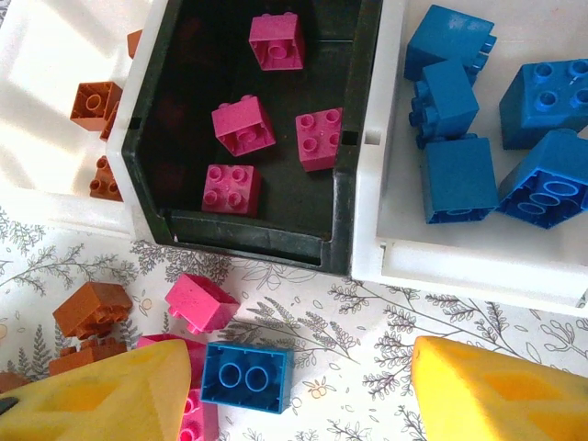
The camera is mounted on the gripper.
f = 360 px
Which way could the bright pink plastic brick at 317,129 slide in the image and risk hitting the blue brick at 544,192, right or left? right
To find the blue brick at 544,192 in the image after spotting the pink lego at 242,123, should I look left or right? right
